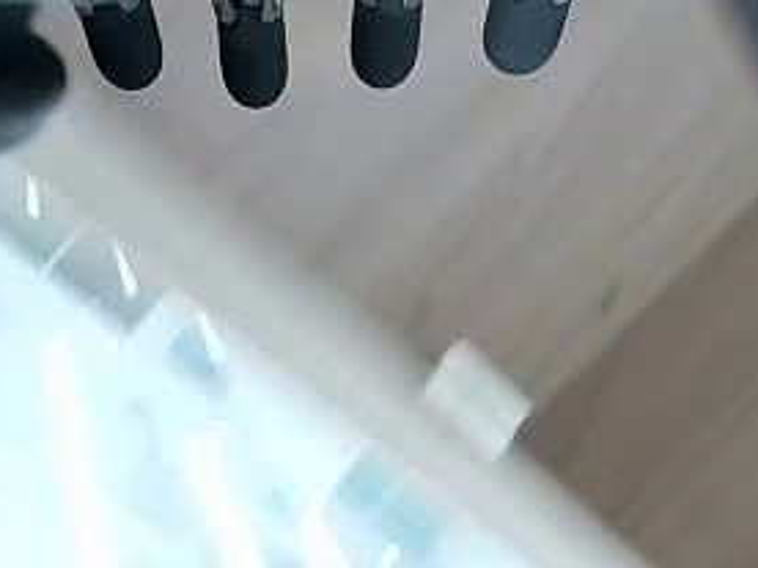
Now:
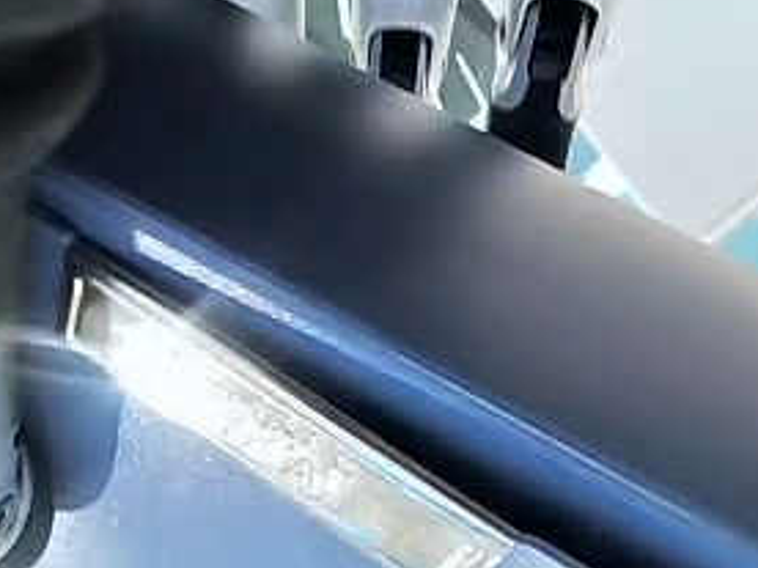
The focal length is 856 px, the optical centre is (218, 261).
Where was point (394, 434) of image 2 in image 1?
out of view
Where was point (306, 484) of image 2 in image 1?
out of view
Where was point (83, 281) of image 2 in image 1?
out of view
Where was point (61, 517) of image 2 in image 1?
out of view
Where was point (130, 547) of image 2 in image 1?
out of view
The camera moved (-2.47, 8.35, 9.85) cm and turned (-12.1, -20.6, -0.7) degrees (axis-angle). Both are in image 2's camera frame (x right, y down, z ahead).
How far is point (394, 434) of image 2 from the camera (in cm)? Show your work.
In image 1: out of view, so can't triangulate
Depth ≈ 9.5 cm
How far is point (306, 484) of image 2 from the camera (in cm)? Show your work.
In image 1: out of view, so can't triangulate
Depth ≈ 9.9 cm
